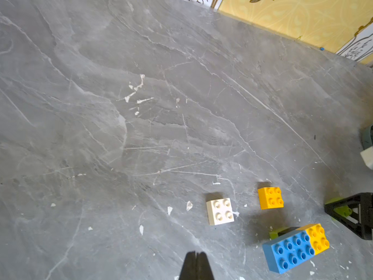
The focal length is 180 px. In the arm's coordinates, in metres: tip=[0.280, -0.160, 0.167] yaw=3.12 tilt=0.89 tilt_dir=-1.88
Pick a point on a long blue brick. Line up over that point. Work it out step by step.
Long blue brick: at (288, 250)
Going straight down, the gripper lands at: (151, 247)
Error right in the picture ≈ 0.163 m
Error up in the picture ≈ -0.004 m
Picture right, in the arm's axes = (cos(yaw), sin(yaw)) = (cos(3.12), sin(3.12)) = (-1.000, 0.022)
Picture up, in the arm's axes = (-sin(yaw), cos(yaw)) = (-0.022, -1.000)
Move = error right × picture right + error up × picture up = 0.163 × (-1.000, 0.022) + (-0.004) × (-0.022, -1.000) = (-0.163, 0.008) m
New position = tip + move = (0.280, -0.160) + (-0.163, 0.008) = (0.117, -0.152) m
Distance to move = √((-0.163)² + 0.008²) = 0.163 m
Lined up to begin with (within 0.02 m)? 0.163 ≥ 0.02, so no
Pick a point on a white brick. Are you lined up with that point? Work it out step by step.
White brick: at (220, 211)
Going straight down, the gripper lands at: (151, 247)
Error right in the picture ≈ 0.090 m
Error up in the picture ≈ 0.042 m
Picture right, in the arm's axes = (cos(yaw), sin(yaw)) = (cos(3.12), sin(3.12)) = (-1.000, 0.022)
Picture up, in the arm's axes = (-sin(yaw), cos(yaw)) = (-0.022, -1.000)
Move = error right × picture right + error up × picture up = 0.090 × (-1.000, 0.022) + 0.042 × (-0.022, -1.000) = (-0.091, -0.040) m
New position = tip + move = (0.280, -0.160) + (-0.091, -0.040) = (0.189, -0.200) m
Distance to move = √((-0.091)² + (-0.040)²) = 0.099 m
Lined up (within 0.02 m)? 0.099 ≥ 0.02, so no
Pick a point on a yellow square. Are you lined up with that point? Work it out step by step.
Yellow square: at (318, 237)
Going straight down, the gripper lands at: (151, 247)
Error right in the picture ≈ 0.219 m
Error up in the picture ≈ 0.010 m
Picture right, in the arm's axes = (cos(yaw), sin(yaw)) = (cos(3.12), sin(3.12)) = (-1.000, 0.022)
Picture up, in the arm's axes = (-sin(yaw), cos(yaw)) = (-0.022, -1.000)
Move = error right × picture right + error up × picture up = 0.219 × (-1.000, 0.022) + 0.010 × (-0.022, -1.000) = (-0.219, -0.005) m
New position = tip + move = (0.280, -0.160) + (-0.219, -0.005) = (0.061, -0.165) m
Distance to move = √((-0.219)² + (-0.005)²) = 0.219 m
Lined up (within 0.02 m)? 0.219 ≥ 0.02, so no
